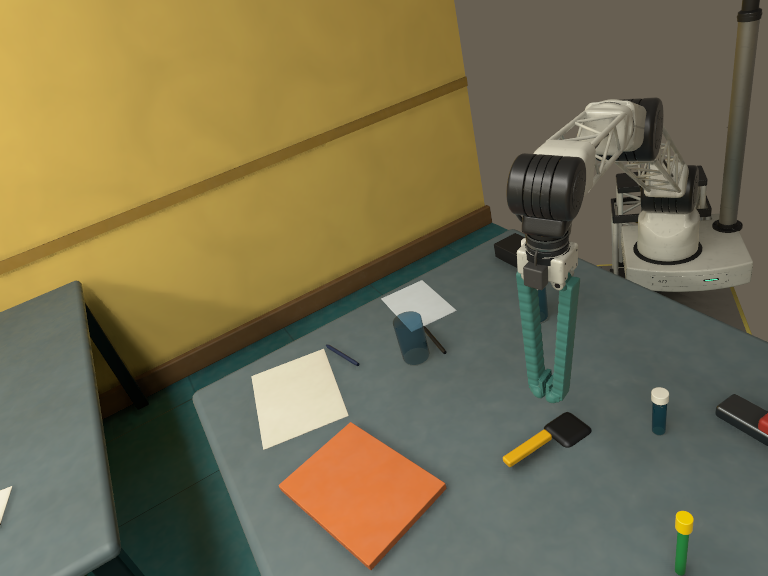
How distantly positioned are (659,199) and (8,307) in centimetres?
260.6

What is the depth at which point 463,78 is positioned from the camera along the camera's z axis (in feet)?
10.177

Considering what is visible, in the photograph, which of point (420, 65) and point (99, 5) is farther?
point (420, 65)

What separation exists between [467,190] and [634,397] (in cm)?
234.1

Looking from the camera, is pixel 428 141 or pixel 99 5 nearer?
pixel 99 5

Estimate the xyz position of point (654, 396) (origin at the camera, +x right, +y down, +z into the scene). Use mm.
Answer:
(521, 209, 1089)

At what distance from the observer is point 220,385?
5.292 ft

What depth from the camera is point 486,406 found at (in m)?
1.313

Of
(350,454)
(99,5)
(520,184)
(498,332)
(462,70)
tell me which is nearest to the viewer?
(520,184)

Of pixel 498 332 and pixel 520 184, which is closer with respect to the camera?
pixel 520 184

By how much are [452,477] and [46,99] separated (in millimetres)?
2148

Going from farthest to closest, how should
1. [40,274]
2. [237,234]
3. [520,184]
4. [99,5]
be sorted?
[237,234]
[40,274]
[99,5]
[520,184]

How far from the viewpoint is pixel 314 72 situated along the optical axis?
270.6cm

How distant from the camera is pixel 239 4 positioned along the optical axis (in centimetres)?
243.9

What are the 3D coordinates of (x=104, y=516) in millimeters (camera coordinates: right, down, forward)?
(-646, 528, 1305)

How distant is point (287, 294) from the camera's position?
3.096 m

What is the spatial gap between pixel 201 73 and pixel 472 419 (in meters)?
1.981

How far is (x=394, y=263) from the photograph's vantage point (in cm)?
329.2

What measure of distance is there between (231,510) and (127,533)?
16.47 inches

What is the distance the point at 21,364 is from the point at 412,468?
154.6cm

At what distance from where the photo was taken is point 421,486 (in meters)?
1.150

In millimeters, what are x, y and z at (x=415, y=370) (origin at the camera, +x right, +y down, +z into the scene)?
(82, 215, 1473)

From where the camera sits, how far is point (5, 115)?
219.2cm
